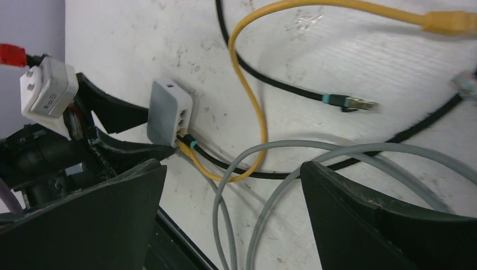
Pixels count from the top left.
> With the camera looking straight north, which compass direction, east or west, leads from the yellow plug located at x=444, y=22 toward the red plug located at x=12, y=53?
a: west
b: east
a
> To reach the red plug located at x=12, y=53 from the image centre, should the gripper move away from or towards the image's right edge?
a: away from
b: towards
a
